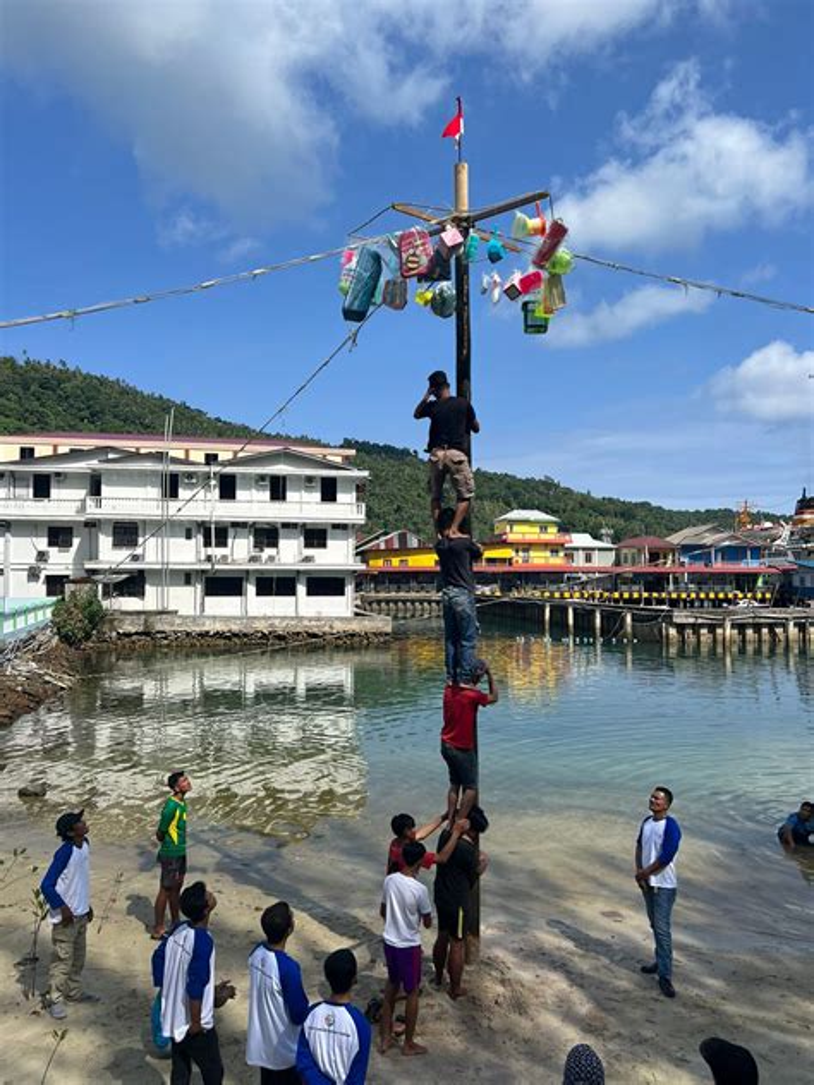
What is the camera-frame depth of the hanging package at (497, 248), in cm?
786.7
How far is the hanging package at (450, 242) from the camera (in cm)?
743.8
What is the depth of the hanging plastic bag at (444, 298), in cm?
795.3
